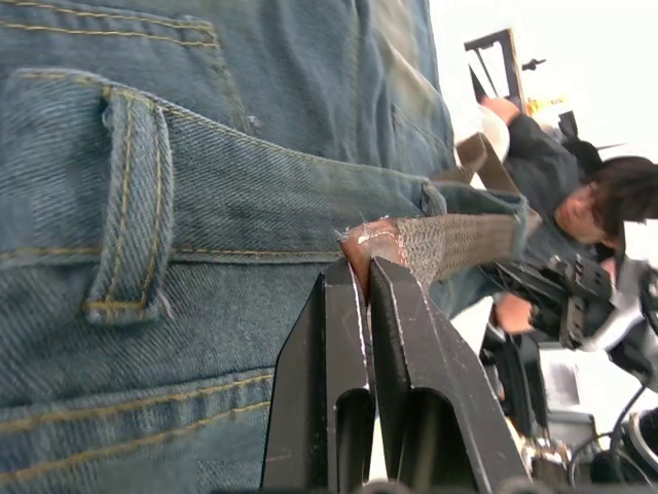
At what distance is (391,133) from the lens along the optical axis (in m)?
0.280

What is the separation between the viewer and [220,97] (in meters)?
0.159

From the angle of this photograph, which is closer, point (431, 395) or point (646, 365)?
point (431, 395)

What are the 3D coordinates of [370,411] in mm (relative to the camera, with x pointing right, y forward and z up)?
(7, 64, -26)

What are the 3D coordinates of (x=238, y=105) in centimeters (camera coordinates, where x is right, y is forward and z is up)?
(-3.7, 16.6, 5.7)

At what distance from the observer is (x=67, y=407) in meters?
0.089

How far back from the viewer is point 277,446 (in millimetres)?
56

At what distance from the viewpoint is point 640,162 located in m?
0.894

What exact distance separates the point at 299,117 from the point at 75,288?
133 mm

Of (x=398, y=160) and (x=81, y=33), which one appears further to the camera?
(x=398, y=160)

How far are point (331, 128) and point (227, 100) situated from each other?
68mm

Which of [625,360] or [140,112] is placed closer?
[140,112]

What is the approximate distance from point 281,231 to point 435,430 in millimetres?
99

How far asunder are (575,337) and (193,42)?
0.956 ft

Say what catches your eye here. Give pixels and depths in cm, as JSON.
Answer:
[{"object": "person", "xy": [577, 207], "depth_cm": 91.8}]

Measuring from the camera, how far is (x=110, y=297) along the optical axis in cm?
9.5

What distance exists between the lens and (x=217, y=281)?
4.97 inches

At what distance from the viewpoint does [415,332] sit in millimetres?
68
